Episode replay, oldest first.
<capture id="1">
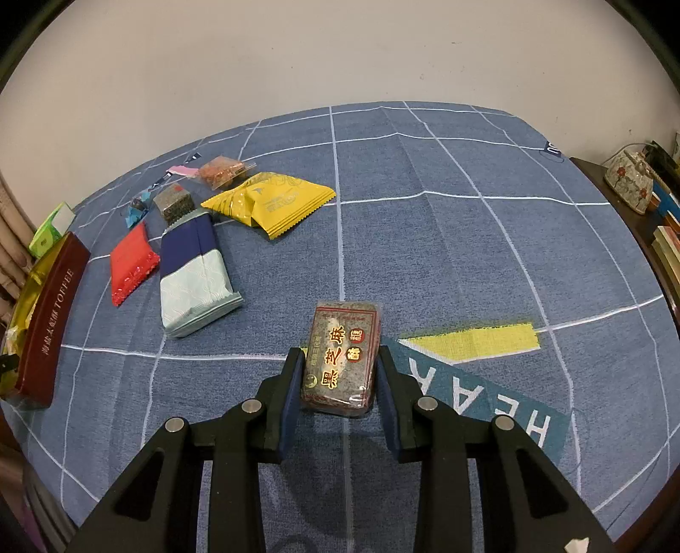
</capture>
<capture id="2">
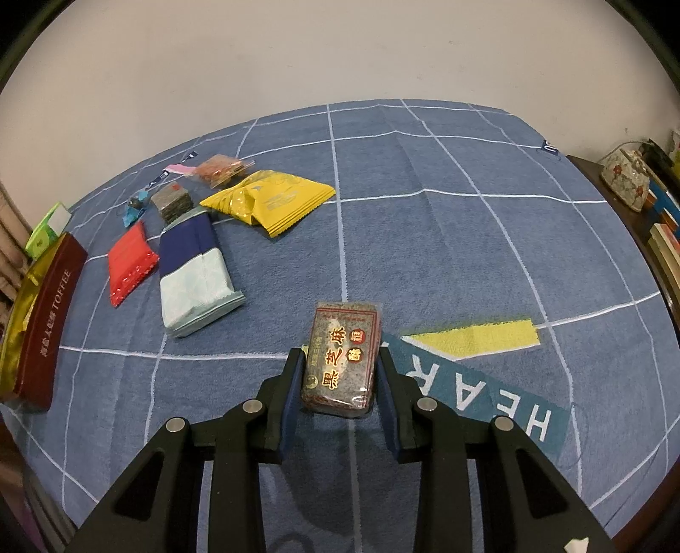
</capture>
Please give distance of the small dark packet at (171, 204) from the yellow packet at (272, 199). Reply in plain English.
Somewhere around 0.112 m.

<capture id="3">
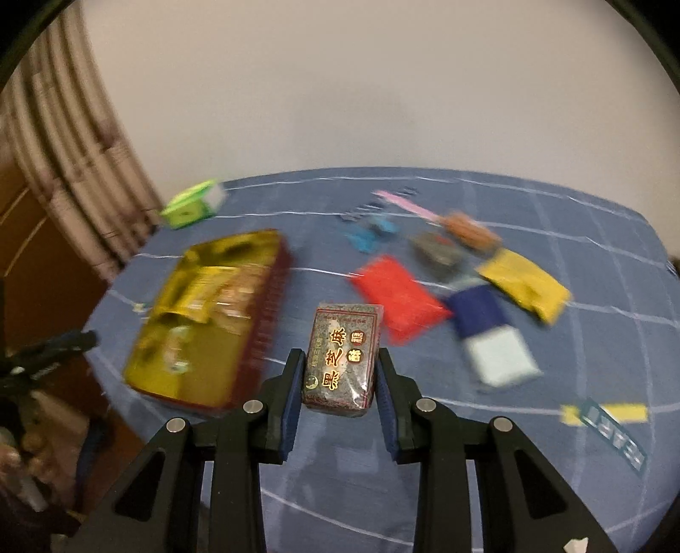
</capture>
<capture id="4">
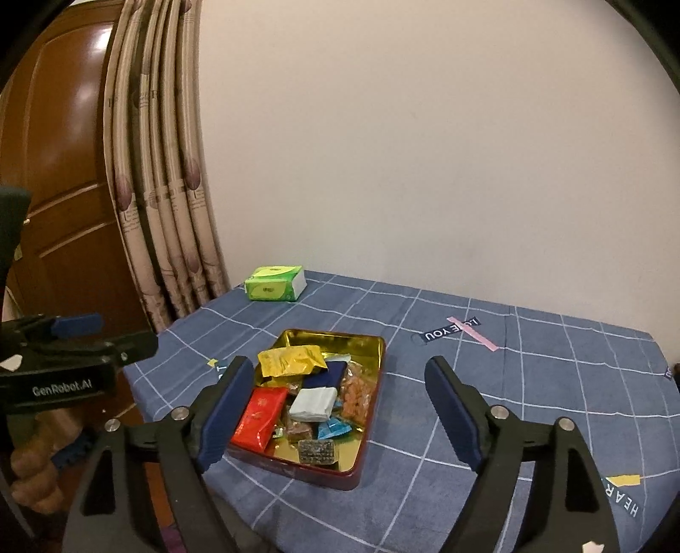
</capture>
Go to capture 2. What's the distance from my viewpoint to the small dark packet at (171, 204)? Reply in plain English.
It's about 0.204 m away.

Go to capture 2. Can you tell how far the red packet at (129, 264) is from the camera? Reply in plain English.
Somewhere near 0.177 m.

